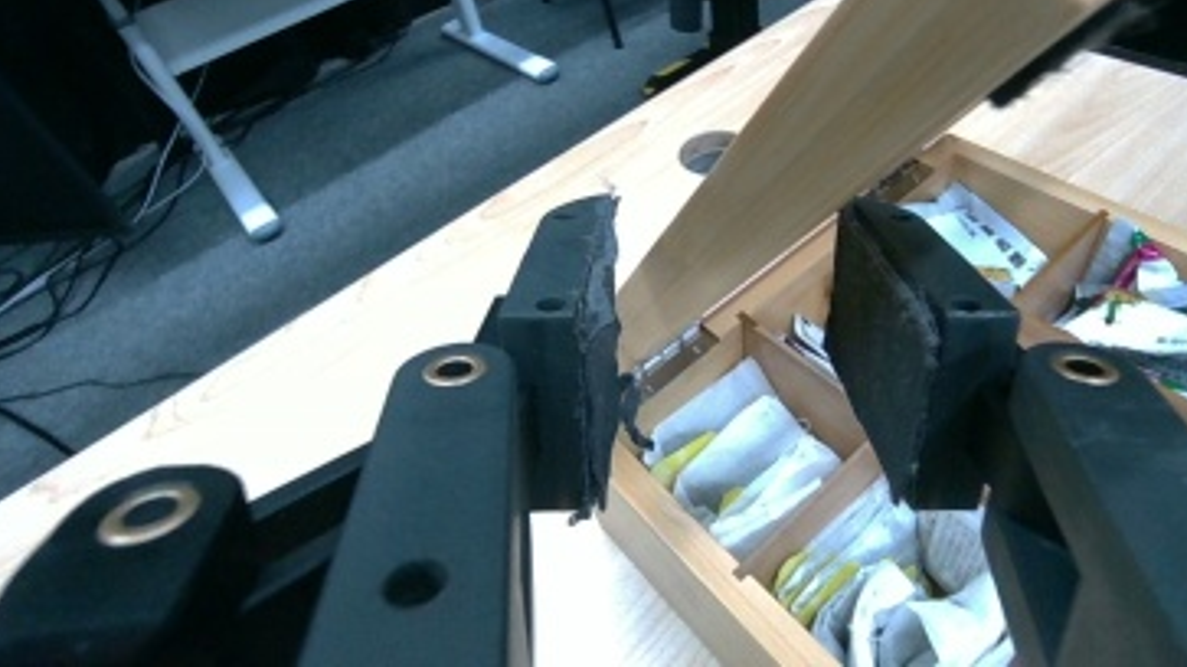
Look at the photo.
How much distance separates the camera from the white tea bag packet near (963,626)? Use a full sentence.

From where the picture was taken, the white tea bag packet near (963,626) is about 19.6 cm away.

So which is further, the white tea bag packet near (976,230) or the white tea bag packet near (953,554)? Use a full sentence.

Measured from the camera, the farther of the white tea bag packet near (976,230) and the white tea bag packet near (953,554) is the white tea bag packet near (976,230).

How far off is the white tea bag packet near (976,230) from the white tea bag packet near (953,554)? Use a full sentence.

The white tea bag packet near (953,554) and the white tea bag packet near (976,230) are 14.6 cm apart.

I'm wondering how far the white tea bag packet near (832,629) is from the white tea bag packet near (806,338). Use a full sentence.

A string stretched from the white tea bag packet near (806,338) to the white tea bag packet near (832,629) would measure 11.3 cm.

